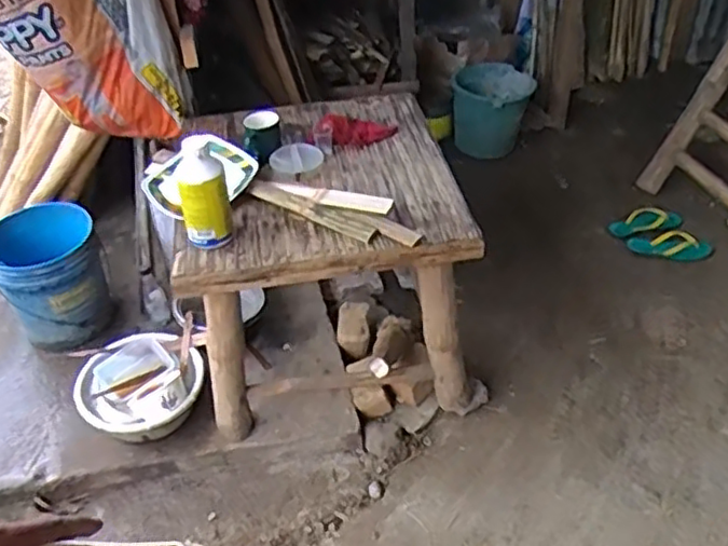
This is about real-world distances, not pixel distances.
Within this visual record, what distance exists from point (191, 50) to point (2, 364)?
1.04 metres

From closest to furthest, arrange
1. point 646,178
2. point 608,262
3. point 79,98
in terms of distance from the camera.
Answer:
point 79,98
point 608,262
point 646,178

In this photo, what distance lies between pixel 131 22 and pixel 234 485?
1.20m

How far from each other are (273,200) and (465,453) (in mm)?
803

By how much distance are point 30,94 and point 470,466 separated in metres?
1.99

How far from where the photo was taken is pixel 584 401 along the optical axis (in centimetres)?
188.8

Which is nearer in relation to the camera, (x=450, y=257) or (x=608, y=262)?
(x=450, y=257)

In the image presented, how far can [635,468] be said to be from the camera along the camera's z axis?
1693 mm

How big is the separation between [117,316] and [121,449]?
0.47 metres

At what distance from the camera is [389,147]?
1.77 metres

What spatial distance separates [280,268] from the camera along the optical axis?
4.659 ft

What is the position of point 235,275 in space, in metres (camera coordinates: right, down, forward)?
(-0.257, 0.005, 1.402)

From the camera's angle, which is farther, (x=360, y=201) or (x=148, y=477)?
(x=148, y=477)

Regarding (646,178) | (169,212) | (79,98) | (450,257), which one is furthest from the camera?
(646,178)

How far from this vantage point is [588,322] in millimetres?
2143

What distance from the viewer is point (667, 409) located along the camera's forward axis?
1.86 m

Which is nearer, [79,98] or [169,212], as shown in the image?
[169,212]

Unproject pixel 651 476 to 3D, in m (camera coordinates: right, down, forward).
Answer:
(0.668, 0.472, 1.673)

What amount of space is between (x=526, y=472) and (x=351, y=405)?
18.49 inches

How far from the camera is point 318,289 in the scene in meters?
2.26

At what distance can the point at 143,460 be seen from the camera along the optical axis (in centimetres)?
175.5

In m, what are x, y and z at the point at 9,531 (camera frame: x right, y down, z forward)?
(-0.237, 0.172, 0.461)

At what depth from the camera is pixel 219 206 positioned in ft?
4.55
